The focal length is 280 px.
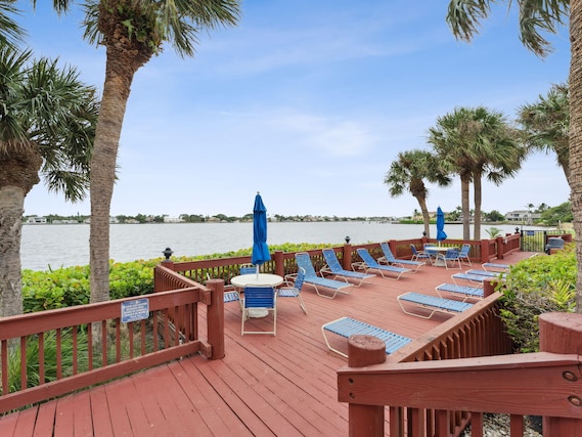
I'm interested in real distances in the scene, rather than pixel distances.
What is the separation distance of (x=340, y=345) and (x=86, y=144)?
21.4 ft

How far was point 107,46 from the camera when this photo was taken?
16.1 ft

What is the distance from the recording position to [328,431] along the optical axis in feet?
8.03

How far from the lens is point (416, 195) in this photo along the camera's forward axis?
18659 millimetres

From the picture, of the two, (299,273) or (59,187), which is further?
(59,187)

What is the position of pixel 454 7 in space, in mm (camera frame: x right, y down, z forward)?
(2906, -3753, 5068)

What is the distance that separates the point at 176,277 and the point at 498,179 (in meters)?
17.9

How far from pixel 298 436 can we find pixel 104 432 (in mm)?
1709

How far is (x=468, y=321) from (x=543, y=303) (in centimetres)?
114

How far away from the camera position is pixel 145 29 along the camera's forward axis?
499 cm

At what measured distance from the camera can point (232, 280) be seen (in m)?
5.36

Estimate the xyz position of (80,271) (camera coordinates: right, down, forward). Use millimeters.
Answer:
(-5020, 1267, 6437)

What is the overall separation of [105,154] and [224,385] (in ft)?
13.7

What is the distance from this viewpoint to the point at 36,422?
8.23ft

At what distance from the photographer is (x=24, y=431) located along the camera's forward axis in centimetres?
239

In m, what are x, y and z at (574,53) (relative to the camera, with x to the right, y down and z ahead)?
(2.18, -1.27, 2.23)

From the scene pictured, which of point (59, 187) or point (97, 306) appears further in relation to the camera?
point (59, 187)

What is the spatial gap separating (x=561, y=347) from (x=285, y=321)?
14.9 feet

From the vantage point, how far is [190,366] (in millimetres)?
3532

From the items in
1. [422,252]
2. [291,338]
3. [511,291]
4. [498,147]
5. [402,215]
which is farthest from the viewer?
[402,215]

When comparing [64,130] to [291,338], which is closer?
[291,338]

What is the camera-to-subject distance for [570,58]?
2.28 meters

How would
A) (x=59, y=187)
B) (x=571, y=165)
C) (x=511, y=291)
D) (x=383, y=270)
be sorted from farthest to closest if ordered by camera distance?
(x=383, y=270), (x=59, y=187), (x=511, y=291), (x=571, y=165)
